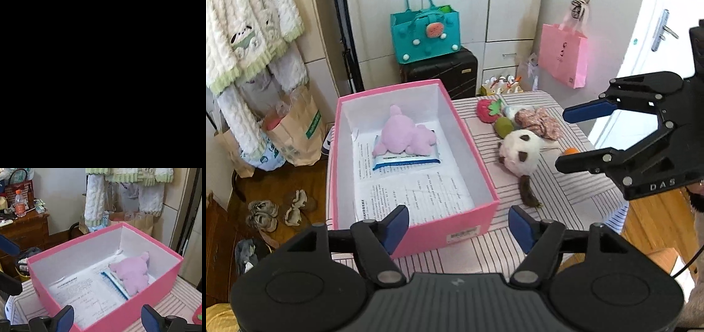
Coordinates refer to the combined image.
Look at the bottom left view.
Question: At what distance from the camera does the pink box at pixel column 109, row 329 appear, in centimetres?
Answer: 30.6 centimetres

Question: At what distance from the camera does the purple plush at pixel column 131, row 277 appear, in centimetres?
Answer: 43.2 centimetres

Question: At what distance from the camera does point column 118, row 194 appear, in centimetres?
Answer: 160.9 centimetres

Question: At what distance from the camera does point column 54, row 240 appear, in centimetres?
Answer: 170.2 centimetres

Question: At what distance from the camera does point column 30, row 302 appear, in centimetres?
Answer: 40.9 centimetres

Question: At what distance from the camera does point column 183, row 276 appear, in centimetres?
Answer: 125.7 centimetres

